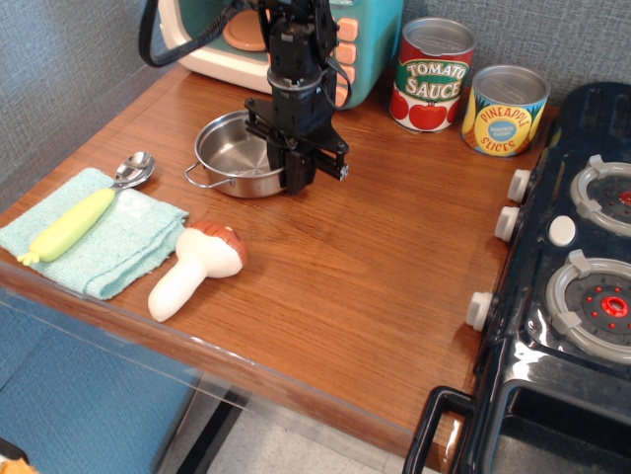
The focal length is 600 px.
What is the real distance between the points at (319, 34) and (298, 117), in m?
0.068
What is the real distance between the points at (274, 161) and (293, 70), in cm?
9.1
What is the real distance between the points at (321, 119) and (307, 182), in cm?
6.0
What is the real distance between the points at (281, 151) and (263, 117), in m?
0.031
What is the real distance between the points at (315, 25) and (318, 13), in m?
0.009
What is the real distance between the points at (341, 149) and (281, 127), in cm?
5.3
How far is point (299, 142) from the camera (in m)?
0.484
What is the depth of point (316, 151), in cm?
47.7
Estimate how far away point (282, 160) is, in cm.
49.7
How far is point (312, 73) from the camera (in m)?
0.435
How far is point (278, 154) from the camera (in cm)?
48.8
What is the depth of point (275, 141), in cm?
48.3
